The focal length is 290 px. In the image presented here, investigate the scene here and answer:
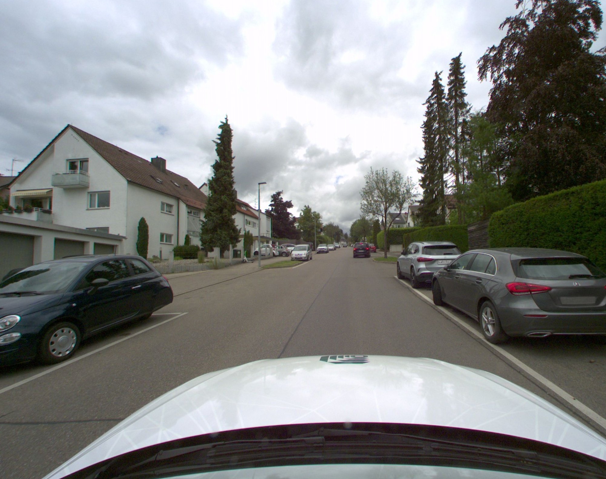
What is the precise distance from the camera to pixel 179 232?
2964 centimetres

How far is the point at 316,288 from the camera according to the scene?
10.2 m

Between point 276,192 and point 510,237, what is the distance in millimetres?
61129

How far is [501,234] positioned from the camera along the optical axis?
32.2ft

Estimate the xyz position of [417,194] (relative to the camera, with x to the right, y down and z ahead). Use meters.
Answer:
(9.54, -3.66, 23.28)

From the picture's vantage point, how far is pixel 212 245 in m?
25.8

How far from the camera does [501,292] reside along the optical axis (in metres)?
3.93

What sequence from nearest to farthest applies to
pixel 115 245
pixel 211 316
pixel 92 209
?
1. pixel 211 316
2. pixel 115 245
3. pixel 92 209

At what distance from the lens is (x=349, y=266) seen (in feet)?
62.0

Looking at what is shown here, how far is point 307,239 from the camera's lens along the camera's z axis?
6840cm

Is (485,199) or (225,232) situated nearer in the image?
(485,199)

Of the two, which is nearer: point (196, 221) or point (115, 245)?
point (115, 245)

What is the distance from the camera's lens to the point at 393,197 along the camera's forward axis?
2204 cm

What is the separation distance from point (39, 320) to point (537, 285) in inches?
270

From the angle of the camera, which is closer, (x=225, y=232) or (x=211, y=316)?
(x=211, y=316)

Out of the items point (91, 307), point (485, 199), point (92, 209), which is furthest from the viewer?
point (92, 209)

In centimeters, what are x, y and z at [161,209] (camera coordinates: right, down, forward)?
(-1227, -260, 2806)

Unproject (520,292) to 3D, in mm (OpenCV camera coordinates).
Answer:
(3034, 735, 3730)

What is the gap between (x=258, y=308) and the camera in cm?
759

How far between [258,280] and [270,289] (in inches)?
140

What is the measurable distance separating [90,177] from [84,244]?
10029 mm

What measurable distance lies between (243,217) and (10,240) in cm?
3724

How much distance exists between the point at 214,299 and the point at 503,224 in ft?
33.2
